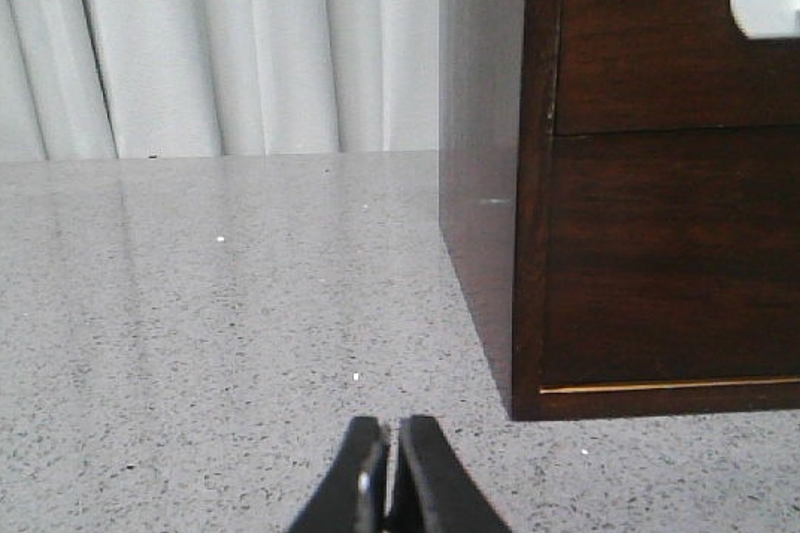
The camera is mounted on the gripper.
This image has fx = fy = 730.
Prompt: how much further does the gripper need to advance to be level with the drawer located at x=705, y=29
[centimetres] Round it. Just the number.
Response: 16

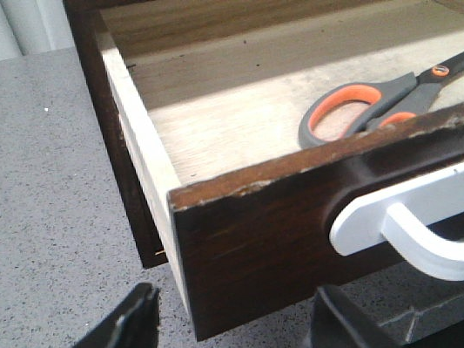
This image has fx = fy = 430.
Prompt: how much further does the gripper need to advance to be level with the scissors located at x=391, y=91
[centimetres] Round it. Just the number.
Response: 19

